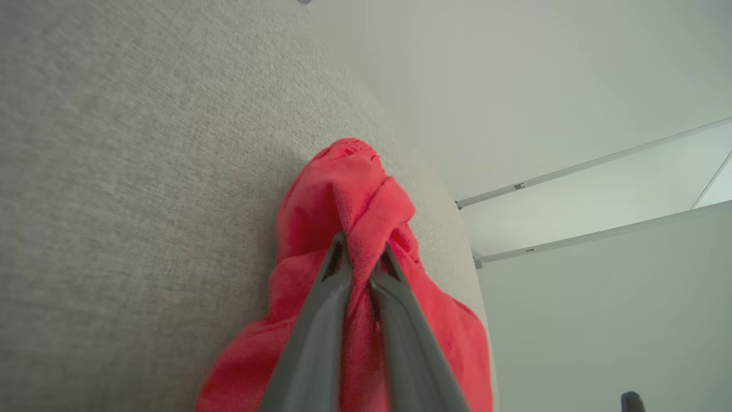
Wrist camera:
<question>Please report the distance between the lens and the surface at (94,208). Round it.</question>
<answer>3 inches, roughly.</answer>
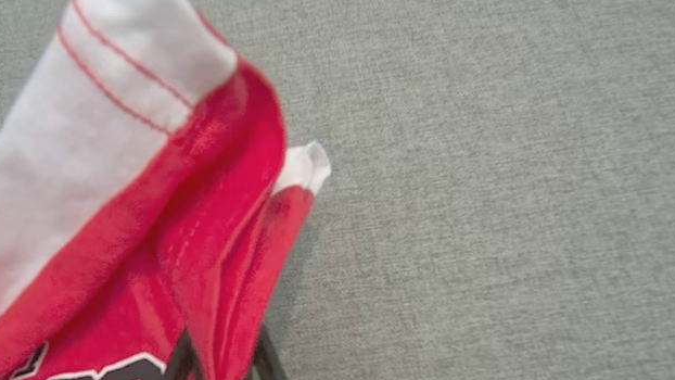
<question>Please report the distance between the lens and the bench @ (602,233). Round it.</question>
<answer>7 inches, roughly.</answer>
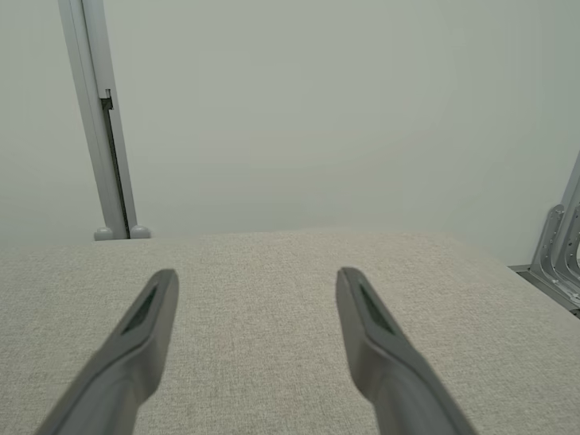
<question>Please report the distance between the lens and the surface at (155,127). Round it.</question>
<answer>29 inches, roughly.</answer>
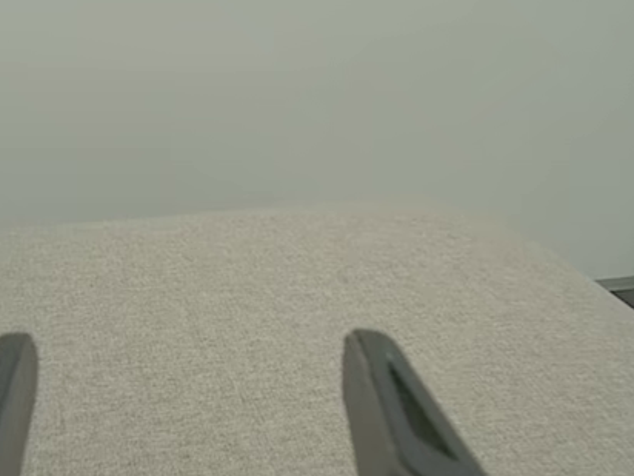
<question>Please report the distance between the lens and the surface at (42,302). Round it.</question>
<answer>14 inches, roughly.</answer>
